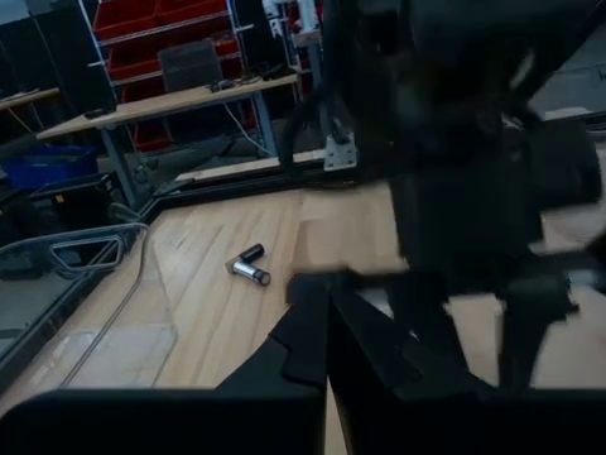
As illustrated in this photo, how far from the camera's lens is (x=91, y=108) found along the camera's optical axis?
3576 millimetres

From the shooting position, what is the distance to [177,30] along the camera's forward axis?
3222 millimetres

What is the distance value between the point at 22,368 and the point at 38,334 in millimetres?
40

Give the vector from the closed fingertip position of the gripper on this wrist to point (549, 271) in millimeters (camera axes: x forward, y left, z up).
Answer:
(73, -103, 1)

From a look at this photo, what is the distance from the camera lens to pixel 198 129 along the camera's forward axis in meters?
3.284

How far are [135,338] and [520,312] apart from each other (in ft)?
1.112

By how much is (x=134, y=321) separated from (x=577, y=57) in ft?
2.087

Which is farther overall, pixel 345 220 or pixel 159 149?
pixel 159 149

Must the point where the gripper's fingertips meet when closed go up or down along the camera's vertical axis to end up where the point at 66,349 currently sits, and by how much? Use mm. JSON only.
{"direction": "down", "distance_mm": 101}

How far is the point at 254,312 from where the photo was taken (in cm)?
38.9

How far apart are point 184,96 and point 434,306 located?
9.798 ft

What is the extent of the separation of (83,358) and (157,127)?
329.0 cm

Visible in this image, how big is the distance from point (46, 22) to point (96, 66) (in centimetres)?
55.9

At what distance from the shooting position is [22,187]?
2.557m

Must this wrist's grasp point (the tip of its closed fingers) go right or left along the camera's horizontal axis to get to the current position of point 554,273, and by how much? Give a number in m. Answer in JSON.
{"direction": "right", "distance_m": 0.104}

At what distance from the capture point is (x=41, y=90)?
3467mm

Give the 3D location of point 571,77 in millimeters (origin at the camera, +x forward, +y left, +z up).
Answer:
(561, -359, 201)

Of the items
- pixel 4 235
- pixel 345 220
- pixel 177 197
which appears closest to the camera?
pixel 345 220

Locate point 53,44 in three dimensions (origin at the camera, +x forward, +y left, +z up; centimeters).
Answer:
(344.3, 216.7, 158.5)

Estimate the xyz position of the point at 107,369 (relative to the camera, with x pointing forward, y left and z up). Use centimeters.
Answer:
(35.5, 17.5, -12.7)

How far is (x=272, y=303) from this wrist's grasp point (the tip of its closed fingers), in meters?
0.294

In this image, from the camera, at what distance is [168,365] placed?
34.6cm

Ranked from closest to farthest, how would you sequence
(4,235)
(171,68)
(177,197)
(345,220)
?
(345,220), (177,197), (4,235), (171,68)

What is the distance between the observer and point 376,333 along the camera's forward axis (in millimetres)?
75

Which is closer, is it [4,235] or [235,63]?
[4,235]

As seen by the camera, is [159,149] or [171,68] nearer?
[171,68]

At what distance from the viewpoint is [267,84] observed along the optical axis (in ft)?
8.540
